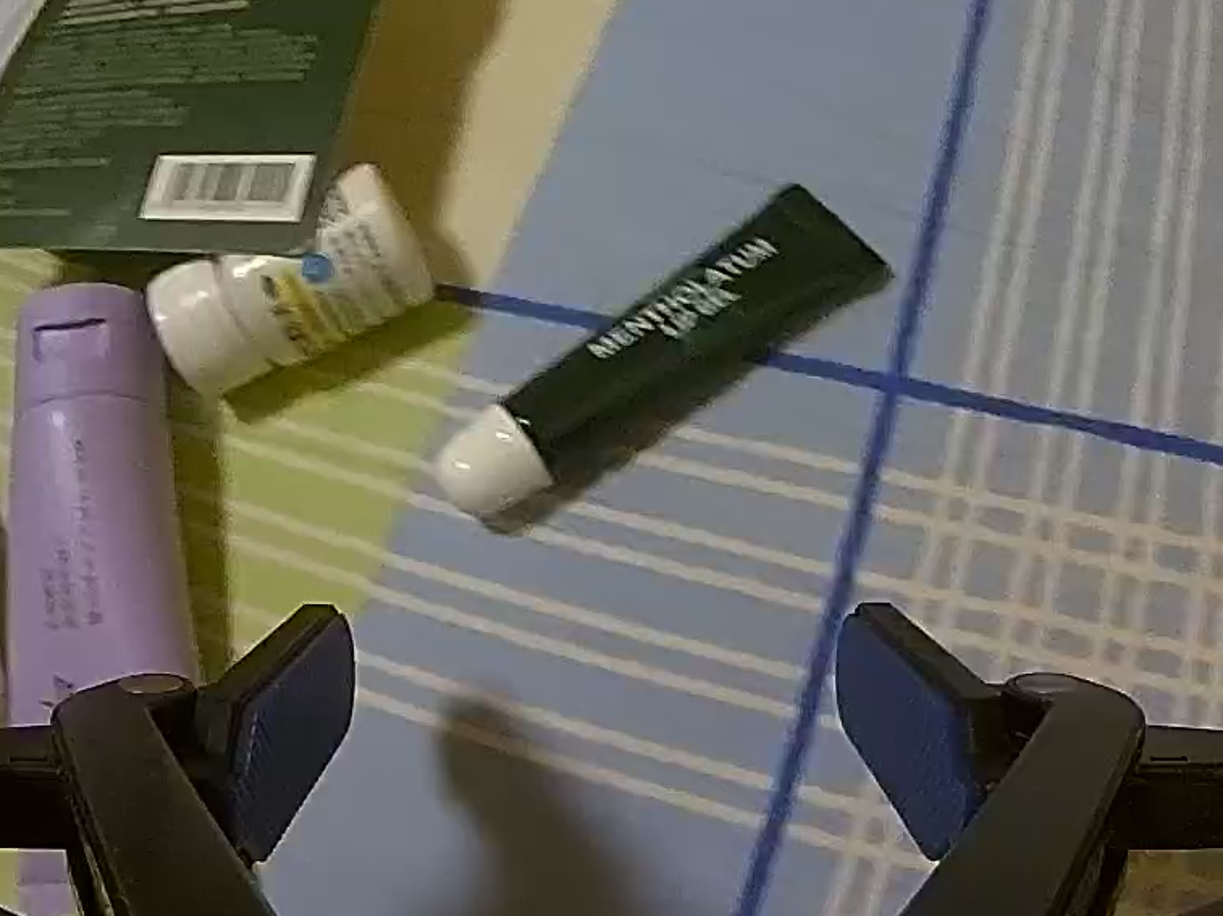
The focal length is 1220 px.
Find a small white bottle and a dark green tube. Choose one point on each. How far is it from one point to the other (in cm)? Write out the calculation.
Small white bottle: at (289, 291), depth ≈ 21.4 cm
Dark green tube: at (685, 331), depth ≈ 20.8 cm
Gap in the image plane ≈ 7.1 cm
Depth gap = 21.4 − 20.8 = 0.6 cm
Total distance = √(gap in the image plane² + depth gap²) = √(7.1² + 0.6²) = 7.1 cm
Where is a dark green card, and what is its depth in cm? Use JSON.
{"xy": [217, 41], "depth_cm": 23.6}
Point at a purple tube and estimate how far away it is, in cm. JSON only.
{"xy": [96, 496], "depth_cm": 19.7}
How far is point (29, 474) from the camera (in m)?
0.20
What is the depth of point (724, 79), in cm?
24.1
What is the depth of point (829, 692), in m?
0.18
